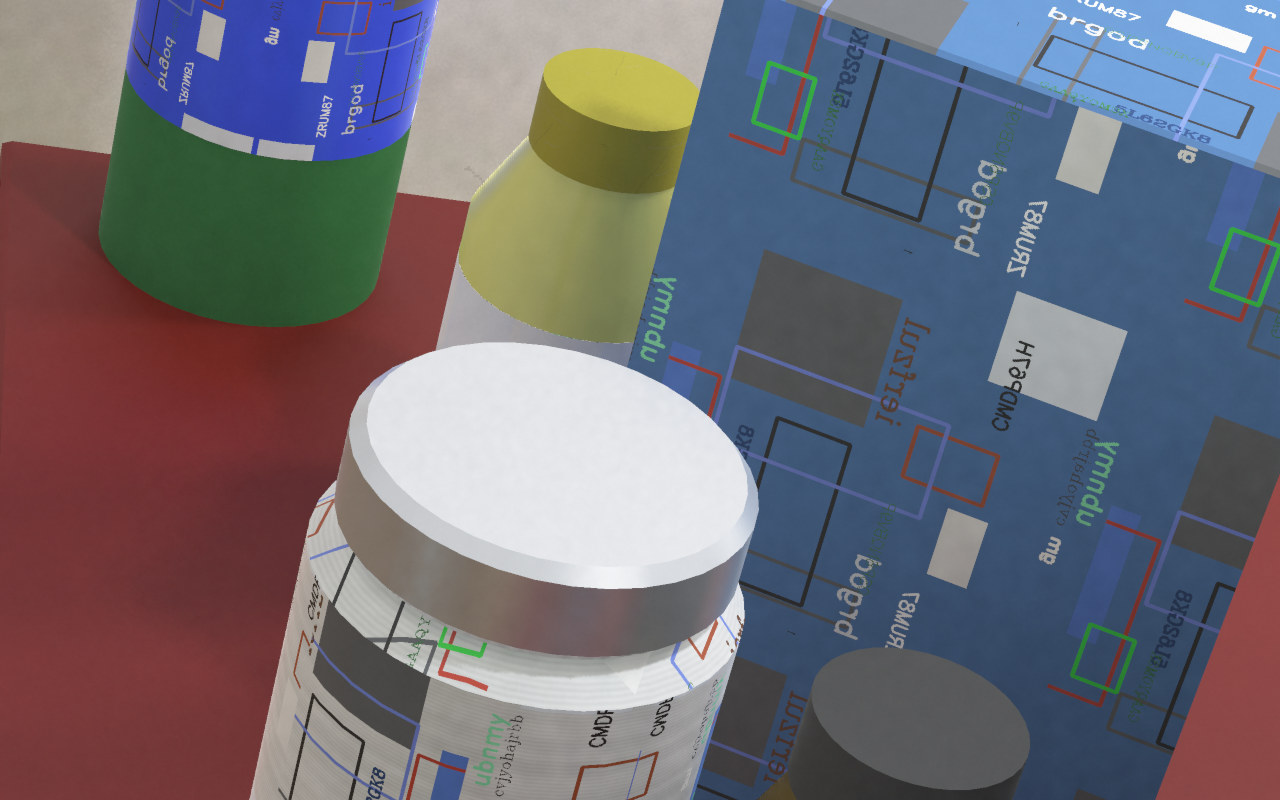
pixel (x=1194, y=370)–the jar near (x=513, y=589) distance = 5.2 in
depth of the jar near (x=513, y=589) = 18.4 in
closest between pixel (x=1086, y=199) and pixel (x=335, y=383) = Pixel (x=1086, y=199)
